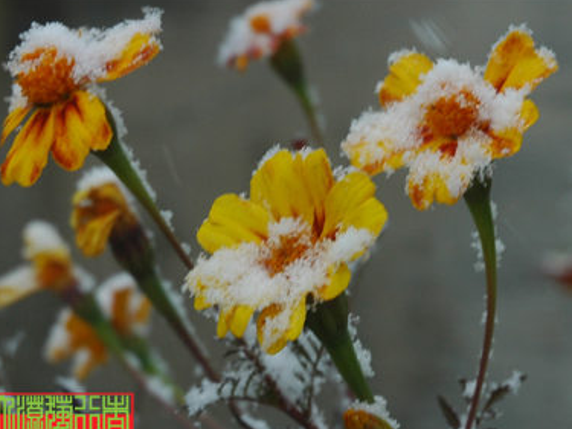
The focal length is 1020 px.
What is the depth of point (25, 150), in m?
0.224
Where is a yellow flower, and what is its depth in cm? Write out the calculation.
Pixel: (450, 118)
Opposite edges: (360, 168), (554, 58)
Apparent span = √((554 − 360)² + (168 − 58)²) = 223 px
True span ≈ 4.8 cm
Distance from the camera = focal length × true span ÷ apparent span = 1020 × 4.8 ÷ 223 = 22.0 cm
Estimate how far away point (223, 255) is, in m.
0.211
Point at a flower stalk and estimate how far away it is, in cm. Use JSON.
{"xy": [491, 283], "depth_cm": 23.2}
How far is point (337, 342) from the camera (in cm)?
21.3
